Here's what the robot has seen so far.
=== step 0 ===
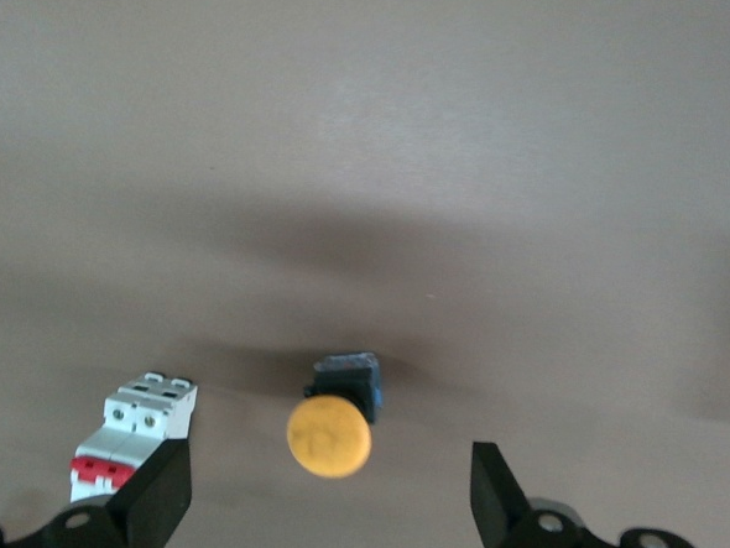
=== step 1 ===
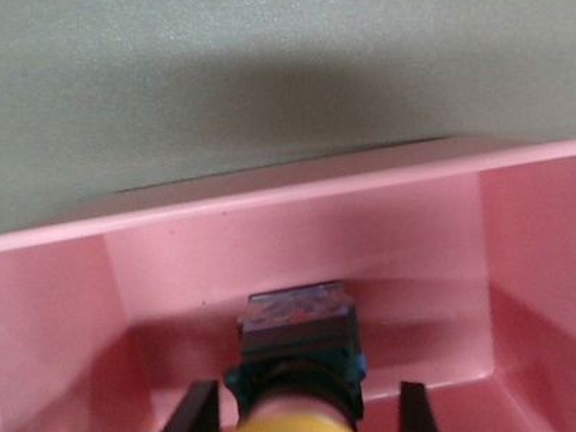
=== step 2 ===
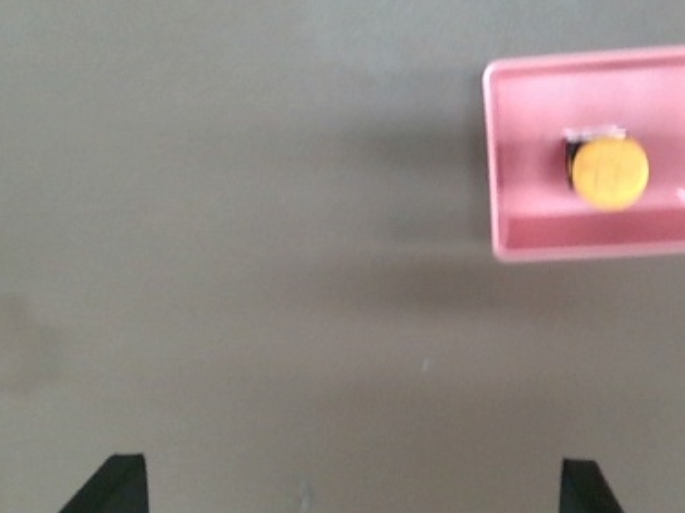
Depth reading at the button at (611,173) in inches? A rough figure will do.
The button at (611,173) sits about 14 inches away.
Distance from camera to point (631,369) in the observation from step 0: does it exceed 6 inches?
yes
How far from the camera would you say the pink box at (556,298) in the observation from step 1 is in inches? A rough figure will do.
Depth: 6 inches.
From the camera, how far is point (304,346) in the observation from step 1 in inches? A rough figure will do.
6 inches or so.
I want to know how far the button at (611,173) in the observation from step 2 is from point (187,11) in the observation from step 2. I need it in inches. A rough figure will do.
That's roughly 11 inches.
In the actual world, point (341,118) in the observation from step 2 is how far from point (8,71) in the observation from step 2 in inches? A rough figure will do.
Estimated: 9 inches.
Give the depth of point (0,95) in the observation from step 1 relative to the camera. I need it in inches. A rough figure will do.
Approximately 7 inches.
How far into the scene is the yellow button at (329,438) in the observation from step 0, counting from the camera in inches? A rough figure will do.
Estimated at 9 inches.
